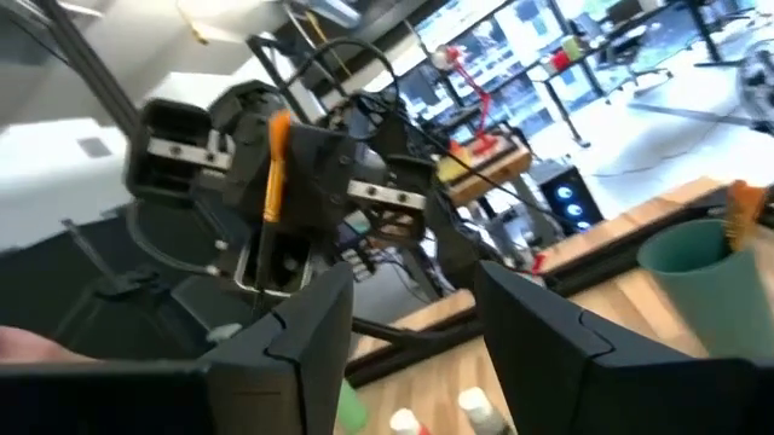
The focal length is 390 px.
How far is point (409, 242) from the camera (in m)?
0.26
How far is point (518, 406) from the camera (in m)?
0.08
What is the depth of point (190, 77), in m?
3.33
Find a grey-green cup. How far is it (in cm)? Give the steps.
Position in the image: (708, 278)
Edge pixels: (684, 318), (755, 263)
Apparent size = √((755 − 684)² + (318 − 263)²) = 90 px
Real size ≈ 7.6 cm
Depth = focal length × real size / apparent size = 390 × 7.6 / 90 = 32.9 cm
